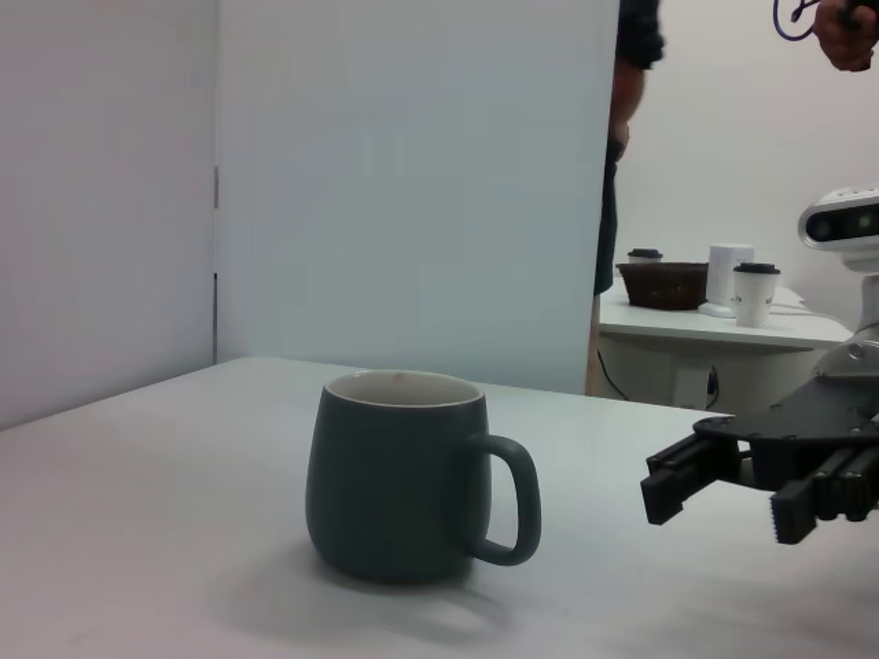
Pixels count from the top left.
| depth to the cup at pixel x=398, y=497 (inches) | 15.3 |
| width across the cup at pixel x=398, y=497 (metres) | 0.115 |
